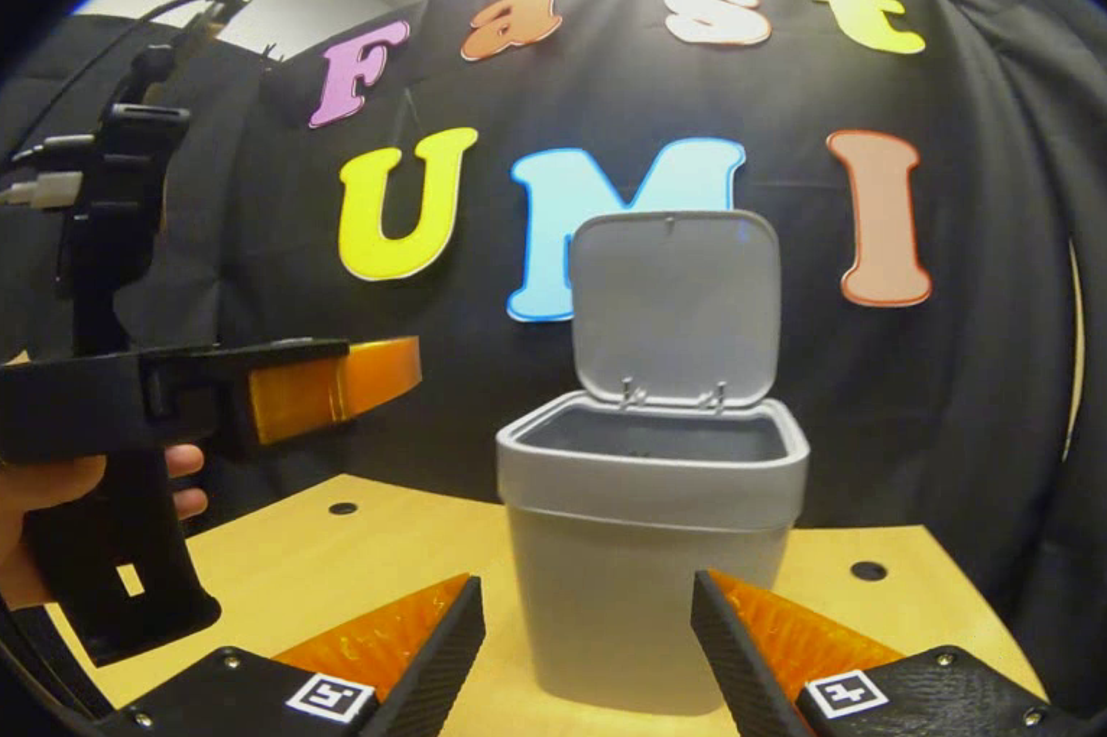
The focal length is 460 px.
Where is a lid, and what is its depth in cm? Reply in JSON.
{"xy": [675, 270], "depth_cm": 38.9}
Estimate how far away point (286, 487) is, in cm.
79.8
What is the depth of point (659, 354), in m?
0.420
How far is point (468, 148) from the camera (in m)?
0.661
